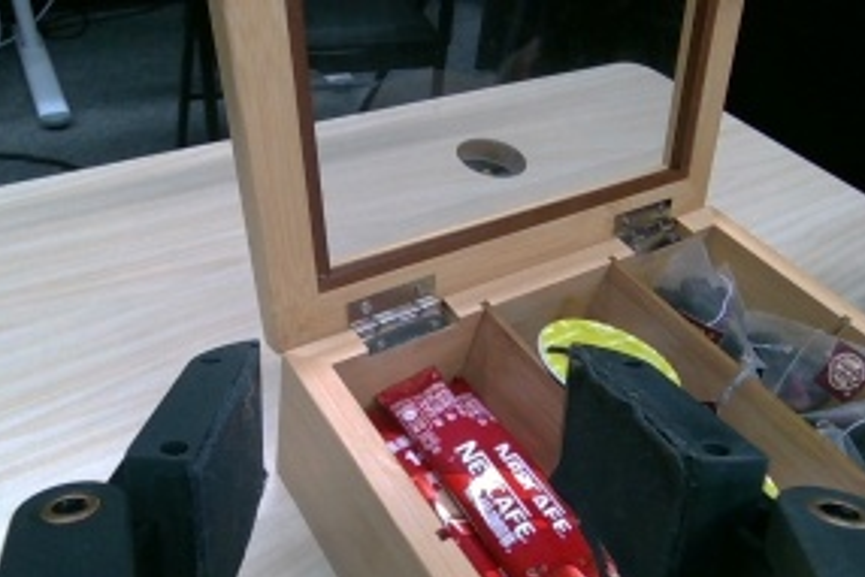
For my lab report, what is the width of the hinge located at x=400, y=312? Use inches. Reply in plain English. -> 0.7 inches or so.
